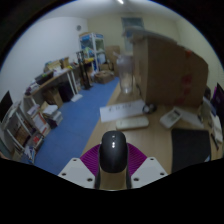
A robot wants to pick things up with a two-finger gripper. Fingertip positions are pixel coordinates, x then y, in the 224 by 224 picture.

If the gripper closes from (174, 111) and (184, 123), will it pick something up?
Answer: No

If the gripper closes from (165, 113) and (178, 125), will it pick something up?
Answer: Yes

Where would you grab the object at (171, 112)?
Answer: [[165, 113], [178, 124]]

